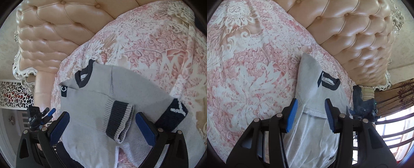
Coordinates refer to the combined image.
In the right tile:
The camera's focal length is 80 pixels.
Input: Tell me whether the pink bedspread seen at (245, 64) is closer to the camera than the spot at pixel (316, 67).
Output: yes
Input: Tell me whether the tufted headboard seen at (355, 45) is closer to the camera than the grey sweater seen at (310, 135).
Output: no
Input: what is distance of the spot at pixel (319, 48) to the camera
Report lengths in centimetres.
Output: Around 38 cm.
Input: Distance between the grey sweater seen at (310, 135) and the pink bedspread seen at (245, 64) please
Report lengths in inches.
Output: The distance is about 9 in.
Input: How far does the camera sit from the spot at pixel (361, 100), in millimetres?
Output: 563 mm or so.
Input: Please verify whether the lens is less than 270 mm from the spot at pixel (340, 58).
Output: no
